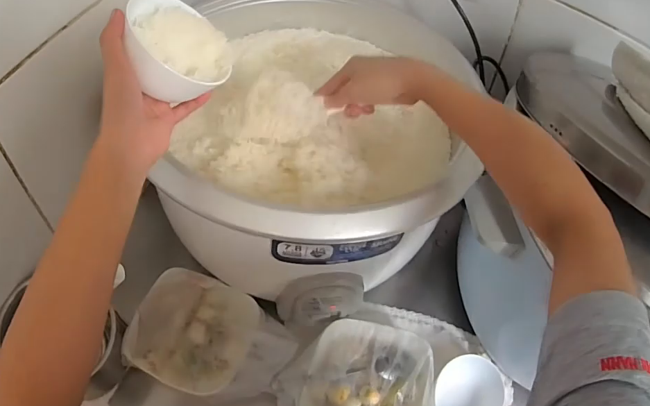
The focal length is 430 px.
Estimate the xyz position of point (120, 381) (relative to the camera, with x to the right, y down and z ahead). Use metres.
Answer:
(-0.257, 0.247, 0.488)

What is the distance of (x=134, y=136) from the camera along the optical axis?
0.944 feet

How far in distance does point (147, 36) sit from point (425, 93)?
0.257 meters

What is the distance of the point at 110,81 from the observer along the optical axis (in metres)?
0.278

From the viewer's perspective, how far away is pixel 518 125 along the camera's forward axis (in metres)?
0.316

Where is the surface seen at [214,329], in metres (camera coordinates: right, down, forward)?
(-0.132, 0.159, 0.505)

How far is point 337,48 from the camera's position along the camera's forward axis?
628 mm

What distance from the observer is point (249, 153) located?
45.3cm

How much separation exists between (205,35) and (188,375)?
0.380 m

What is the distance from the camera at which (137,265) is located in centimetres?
68.7

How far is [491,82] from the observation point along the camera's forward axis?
703mm

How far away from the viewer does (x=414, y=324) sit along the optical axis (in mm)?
599

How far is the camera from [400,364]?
509 millimetres

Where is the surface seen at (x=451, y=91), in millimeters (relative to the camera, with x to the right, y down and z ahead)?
(120, -97, 369)
